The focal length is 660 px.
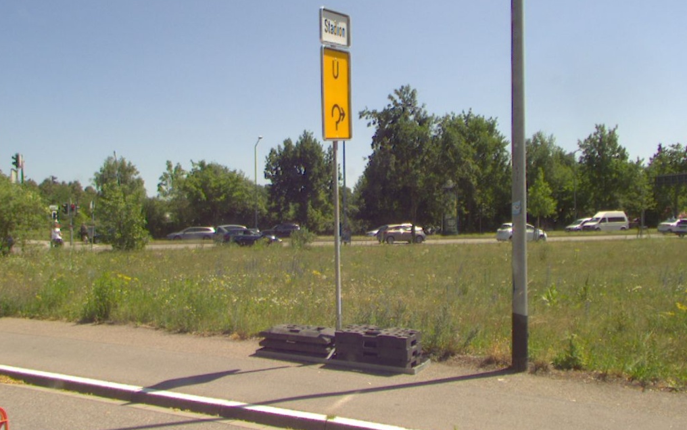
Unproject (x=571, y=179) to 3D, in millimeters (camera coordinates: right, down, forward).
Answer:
(27196, -4024, 82156)

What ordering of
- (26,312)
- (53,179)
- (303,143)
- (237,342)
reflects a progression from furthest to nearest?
(303,143)
(53,179)
(26,312)
(237,342)

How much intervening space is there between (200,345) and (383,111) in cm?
3956

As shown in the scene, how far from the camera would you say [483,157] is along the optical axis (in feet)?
241

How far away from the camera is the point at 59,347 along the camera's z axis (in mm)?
7812

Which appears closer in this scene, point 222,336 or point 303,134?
point 222,336

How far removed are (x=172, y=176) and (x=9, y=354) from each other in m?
62.8

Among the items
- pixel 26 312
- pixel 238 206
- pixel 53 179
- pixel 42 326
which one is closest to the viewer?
pixel 42 326

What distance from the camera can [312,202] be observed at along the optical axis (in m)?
79.0

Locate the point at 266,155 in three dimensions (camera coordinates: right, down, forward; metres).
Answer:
(-8.23, -6.02, 69.95)

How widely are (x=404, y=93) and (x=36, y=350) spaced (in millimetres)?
40966

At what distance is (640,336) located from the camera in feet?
26.1

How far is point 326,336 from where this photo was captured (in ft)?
23.0

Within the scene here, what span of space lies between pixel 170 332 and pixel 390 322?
10.4ft

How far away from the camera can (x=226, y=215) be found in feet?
243

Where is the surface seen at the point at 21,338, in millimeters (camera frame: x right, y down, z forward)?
(-4222, 1550, 8379)

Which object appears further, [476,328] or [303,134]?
[303,134]

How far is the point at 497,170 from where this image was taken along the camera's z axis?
76.2 m

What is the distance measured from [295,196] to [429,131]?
27.5 m

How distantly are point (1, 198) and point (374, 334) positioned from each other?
2278 centimetres

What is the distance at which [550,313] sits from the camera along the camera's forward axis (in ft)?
32.9

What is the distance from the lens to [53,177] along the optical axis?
57.9m
